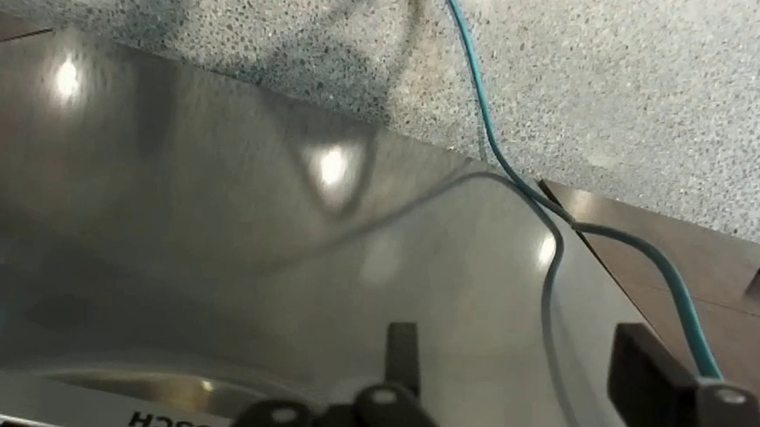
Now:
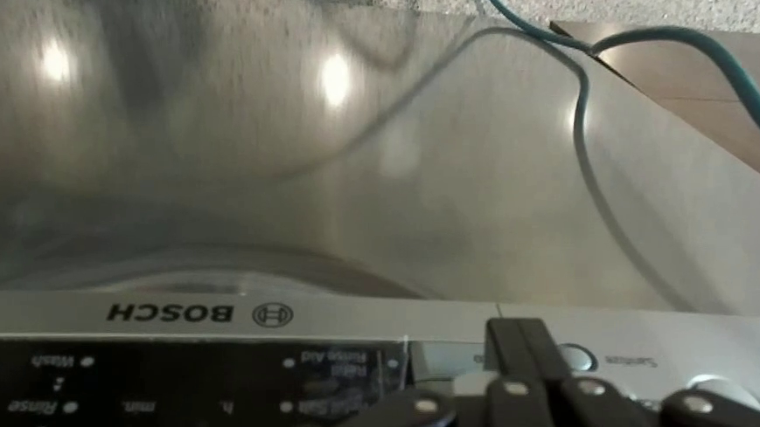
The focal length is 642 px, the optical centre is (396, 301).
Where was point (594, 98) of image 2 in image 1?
[565, 259]
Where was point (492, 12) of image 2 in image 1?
[491, 157]
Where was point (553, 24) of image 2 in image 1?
[542, 182]
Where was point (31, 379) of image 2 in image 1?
out of view
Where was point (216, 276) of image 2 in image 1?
[216, 388]
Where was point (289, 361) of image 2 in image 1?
out of view
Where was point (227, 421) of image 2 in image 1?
out of view
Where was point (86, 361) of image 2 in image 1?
out of view
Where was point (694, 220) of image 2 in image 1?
hidden
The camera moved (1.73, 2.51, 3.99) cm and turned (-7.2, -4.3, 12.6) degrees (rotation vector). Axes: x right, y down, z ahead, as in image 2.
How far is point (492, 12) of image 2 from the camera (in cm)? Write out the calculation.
In image 1: (491, 157)
Lens distortion: small
Without the rotation = (491, 157) rotated by (7.2, 4.3, -12.6) degrees = (500, 44)
Shift in y = 44 - 12 = 32 px
Pixels from centre = 44 - 301 = -257 px
Depth = (focal length * move down - pixels from centre * move ahead) / shift = (642 * 2.51 - (-257) * 3.99) / 32 = (1611.42 - (-1025.43)) / 32 = 2636.85 / 32 = 82.4 cm
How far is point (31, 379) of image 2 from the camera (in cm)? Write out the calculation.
In image 1: out of view, so can't triangulate
Depth by eye: about 16.2 cm
